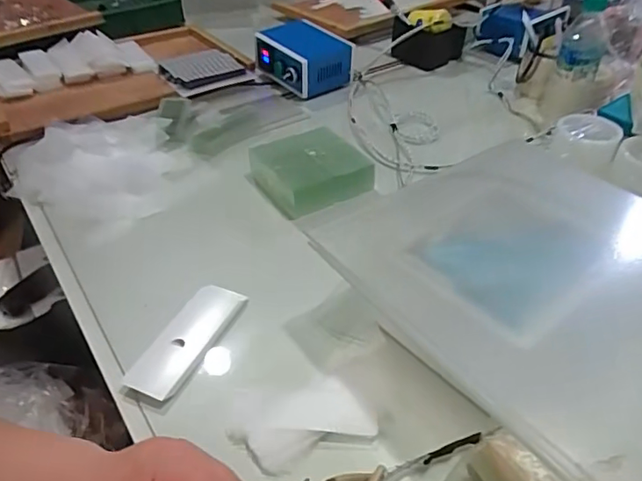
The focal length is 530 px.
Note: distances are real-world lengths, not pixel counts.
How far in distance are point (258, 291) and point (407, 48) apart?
2.435 ft

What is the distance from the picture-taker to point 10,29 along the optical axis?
111.5cm

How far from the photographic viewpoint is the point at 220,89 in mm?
1019

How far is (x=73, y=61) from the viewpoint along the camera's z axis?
103.4cm

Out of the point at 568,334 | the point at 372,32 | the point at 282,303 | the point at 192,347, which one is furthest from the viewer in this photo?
the point at 372,32

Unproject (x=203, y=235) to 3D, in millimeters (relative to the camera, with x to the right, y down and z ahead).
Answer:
(-161, -7, 723)

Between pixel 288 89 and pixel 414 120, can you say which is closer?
pixel 414 120

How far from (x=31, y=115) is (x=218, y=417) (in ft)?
2.271

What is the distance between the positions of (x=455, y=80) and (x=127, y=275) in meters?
0.811

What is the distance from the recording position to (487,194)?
58.1cm

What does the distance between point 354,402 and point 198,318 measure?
7.99 inches

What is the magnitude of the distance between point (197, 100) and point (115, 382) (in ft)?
2.059

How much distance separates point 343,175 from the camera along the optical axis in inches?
29.51

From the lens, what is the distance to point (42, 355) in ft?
2.481

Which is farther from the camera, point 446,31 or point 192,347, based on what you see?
point 446,31

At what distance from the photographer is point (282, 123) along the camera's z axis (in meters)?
0.928

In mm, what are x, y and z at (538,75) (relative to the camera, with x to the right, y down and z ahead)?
(423, -322, 1026)

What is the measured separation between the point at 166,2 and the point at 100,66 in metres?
0.396

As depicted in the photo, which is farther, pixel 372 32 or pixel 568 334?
pixel 372 32

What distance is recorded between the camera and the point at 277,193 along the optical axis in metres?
0.767

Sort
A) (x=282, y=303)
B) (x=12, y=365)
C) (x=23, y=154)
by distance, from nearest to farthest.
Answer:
(x=282, y=303), (x=12, y=365), (x=23, y=154)

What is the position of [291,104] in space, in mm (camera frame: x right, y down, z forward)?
(-57, -260, 1010)

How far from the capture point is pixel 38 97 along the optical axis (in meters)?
0.960
